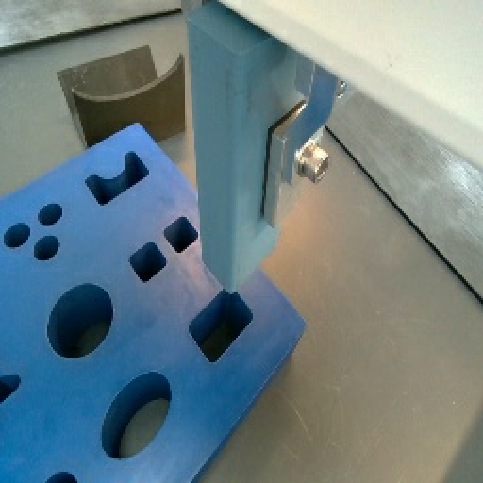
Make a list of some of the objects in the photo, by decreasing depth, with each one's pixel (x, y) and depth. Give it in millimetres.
1. gray curved metal block: [108, 95], 385 mm
2. blue board with holes: [123, 357], 199 mm

